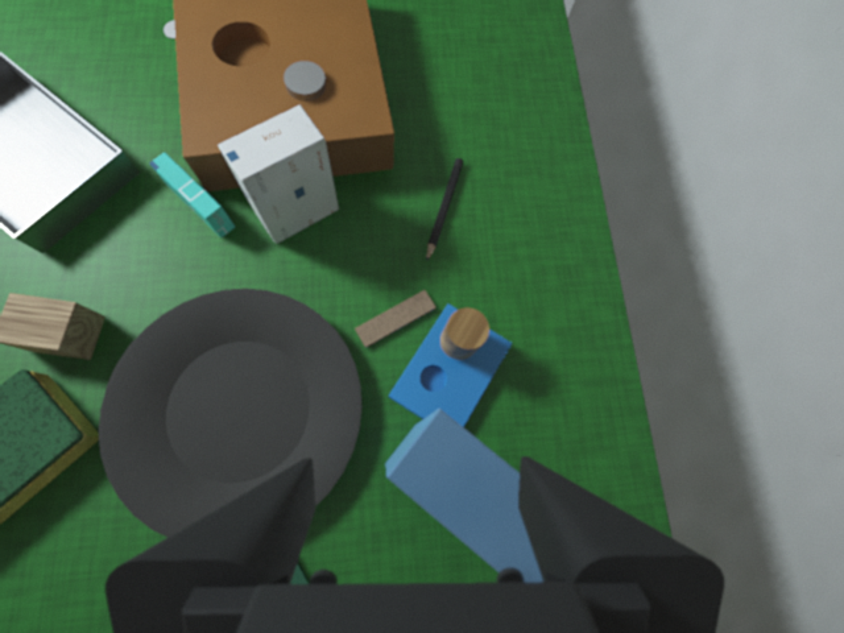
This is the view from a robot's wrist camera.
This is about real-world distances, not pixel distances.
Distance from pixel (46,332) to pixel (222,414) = 127 mm
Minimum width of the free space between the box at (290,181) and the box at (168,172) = 20 mm
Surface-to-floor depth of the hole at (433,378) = 8 mm
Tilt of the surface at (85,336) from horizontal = 90°
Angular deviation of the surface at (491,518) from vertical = 90°
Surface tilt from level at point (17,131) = 0°
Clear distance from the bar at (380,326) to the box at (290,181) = 98 mm
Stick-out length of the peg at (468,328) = 41 mm
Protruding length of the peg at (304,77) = 8 mm
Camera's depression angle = 73°
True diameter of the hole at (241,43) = 46 mm
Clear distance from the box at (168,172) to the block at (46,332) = 103 mm
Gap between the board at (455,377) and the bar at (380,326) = 7 mm
